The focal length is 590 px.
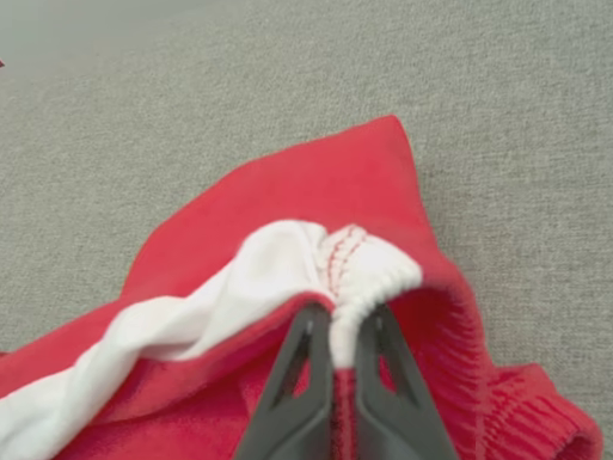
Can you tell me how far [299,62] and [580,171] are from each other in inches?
6.22

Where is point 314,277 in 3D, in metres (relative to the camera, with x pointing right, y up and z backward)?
(0.002, -0.009, -0.105)

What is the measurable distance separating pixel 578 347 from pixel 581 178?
0.201ft

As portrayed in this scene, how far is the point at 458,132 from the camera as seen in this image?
0.231 m

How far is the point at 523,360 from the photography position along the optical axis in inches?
6.67

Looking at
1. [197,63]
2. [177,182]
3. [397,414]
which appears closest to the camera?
[397,414]

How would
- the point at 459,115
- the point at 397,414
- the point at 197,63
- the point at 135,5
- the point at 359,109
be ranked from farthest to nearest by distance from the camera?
1. the point at 135,5
2. the point at 197,63
3. the point at 359,109
4. the point at 459,115
5. the point at 397,414

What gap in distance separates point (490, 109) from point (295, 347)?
6.76 inches

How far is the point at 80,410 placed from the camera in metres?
0.143

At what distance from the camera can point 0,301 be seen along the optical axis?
0.294 m

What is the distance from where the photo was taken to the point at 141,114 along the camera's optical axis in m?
0.343

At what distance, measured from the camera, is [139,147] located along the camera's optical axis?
32.2 centimetres

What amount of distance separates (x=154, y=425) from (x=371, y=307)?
0.258ft

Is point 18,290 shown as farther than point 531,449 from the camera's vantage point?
Yes

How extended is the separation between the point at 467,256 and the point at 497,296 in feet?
0.062

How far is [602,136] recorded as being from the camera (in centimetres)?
20.3

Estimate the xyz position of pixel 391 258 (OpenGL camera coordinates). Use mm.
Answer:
(15, -5, -101)

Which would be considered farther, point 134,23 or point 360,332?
point 134,23

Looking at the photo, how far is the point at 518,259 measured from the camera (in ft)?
0.620

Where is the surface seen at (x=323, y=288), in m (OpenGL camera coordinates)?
(0.003, -0.010, -0.102)

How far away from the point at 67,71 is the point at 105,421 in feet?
1.168

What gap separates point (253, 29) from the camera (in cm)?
35.1

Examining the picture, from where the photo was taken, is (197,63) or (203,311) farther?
(197,63)
